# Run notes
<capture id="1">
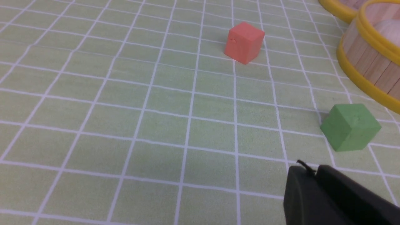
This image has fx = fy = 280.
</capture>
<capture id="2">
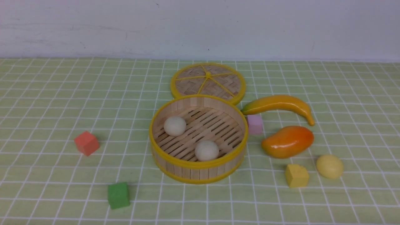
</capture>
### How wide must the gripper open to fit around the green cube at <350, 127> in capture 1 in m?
Around 0.05 m across.

